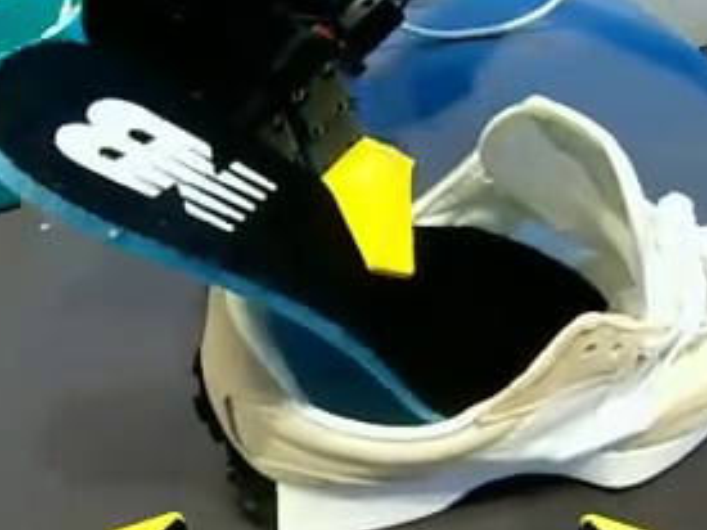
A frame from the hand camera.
Input: Estimate the distance from the camera to the point at (127, 55).
Output: 181 millimetres.
Input: Give me the direct distance from the point at (515, 96) to the point at (649, 420).
Output: 347 millimetres.
Input: In three-dimensional space, how far apart are the point at (677, 3) and the point at (199, 379)?
Output: 2487 millimetres.
Input: How far do you reckon the point at (127, 55) is from the point at (152, 235)?
Output: 120 millimetres.
Input: what is distance of the point at (590, 492) to the camera
Output: 214 millimetres.
